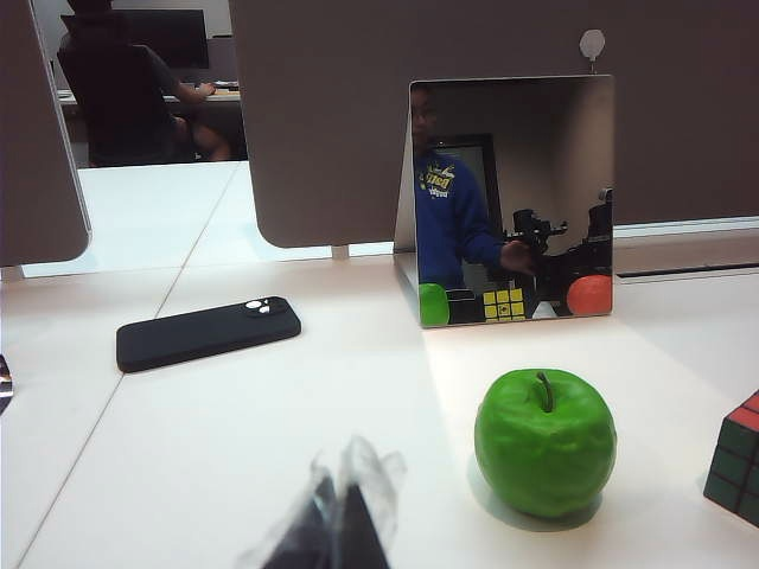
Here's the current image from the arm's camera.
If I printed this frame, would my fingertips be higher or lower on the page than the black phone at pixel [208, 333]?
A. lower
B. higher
A
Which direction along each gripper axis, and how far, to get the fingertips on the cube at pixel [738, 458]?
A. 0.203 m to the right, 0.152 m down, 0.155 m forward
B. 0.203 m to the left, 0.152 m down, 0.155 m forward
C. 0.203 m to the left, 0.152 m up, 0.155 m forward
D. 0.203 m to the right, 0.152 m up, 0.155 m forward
A
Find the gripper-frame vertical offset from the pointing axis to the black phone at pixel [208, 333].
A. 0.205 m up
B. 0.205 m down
B
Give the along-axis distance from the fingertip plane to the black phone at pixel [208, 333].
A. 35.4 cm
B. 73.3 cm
A
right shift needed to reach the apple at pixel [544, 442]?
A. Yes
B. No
A
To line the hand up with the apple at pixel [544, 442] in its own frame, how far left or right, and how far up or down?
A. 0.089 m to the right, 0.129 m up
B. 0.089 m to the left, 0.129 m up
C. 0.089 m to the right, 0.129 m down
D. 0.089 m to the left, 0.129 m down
C
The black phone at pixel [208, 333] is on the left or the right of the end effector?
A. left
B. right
A
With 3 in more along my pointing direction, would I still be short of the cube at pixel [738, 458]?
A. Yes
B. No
A
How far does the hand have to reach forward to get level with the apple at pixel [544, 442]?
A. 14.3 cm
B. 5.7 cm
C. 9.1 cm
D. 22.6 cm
A
